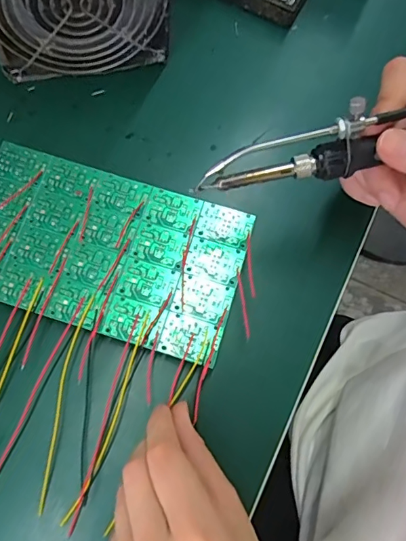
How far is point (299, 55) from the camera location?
0.376 metres

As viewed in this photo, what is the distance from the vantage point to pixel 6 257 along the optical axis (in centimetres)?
28.4

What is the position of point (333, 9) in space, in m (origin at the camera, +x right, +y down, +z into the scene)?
(0.104, -0.209, 0.390)

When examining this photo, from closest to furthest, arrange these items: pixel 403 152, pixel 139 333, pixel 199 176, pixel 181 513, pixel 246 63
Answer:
pixel 181 513 < pixel 403 152 < pixel 139 333 < pixel 199 176 < pixel 246 63

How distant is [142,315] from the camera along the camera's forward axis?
28.0 cm

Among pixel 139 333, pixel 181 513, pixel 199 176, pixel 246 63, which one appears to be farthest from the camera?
pixel 246 63

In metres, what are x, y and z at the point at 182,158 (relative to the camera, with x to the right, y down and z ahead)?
(-0.015, -0.079, 0.334)

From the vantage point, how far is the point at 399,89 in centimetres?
25.8

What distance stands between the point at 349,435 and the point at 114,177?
232 millimetres

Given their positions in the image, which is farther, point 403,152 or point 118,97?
point 118,97

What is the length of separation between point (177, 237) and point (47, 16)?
0.161 metres

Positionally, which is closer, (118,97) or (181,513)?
(181,513)

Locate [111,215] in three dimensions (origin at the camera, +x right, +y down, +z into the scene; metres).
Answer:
(-0.059, -0.035, 0.299)

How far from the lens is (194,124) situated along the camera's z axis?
347 mm

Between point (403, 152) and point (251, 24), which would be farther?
point (251, 24)

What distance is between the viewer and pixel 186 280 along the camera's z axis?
29.0cm

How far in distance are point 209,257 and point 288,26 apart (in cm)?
20.6

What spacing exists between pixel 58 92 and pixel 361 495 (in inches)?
13.07

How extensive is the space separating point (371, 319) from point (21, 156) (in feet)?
1.118

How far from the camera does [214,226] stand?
304 mm

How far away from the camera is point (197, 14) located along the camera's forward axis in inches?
14.75

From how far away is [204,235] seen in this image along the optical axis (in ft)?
0.987

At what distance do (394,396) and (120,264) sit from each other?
0.599 ft
